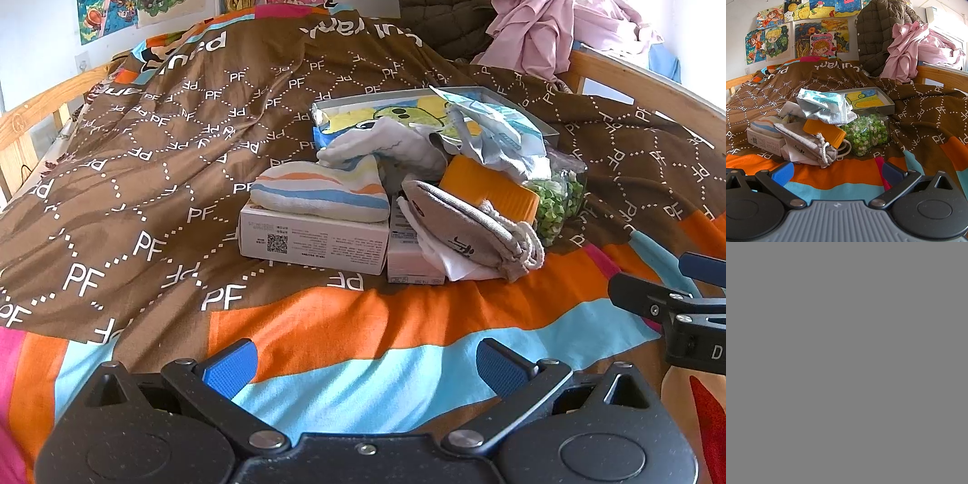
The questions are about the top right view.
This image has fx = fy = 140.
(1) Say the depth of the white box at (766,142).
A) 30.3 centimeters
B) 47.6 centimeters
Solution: A
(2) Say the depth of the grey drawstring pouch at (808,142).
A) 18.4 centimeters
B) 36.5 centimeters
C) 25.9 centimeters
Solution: C
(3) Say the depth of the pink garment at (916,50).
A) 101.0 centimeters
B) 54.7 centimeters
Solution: B
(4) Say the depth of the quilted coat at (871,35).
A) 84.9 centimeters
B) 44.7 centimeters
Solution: A
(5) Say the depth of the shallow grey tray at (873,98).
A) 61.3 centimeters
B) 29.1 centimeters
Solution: A
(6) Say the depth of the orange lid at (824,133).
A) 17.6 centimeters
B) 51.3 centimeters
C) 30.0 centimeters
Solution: C
